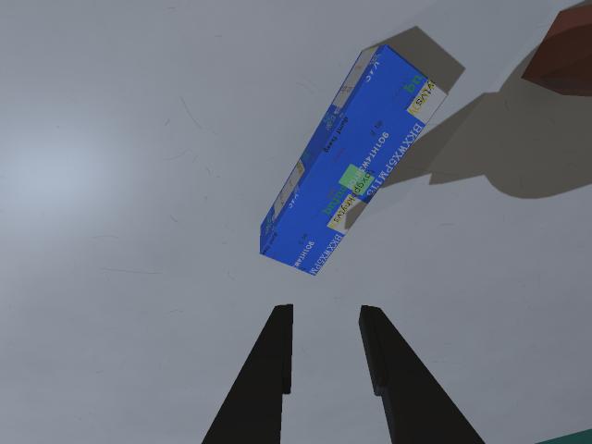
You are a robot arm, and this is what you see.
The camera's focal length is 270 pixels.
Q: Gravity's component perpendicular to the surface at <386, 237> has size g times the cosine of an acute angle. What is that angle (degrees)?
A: 0
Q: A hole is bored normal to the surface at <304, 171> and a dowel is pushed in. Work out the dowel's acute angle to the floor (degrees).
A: 1
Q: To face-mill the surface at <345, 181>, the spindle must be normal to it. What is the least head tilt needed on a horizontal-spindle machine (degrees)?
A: 90
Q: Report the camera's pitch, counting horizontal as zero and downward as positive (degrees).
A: 61
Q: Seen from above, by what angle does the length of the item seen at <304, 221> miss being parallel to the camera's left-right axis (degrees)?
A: 60
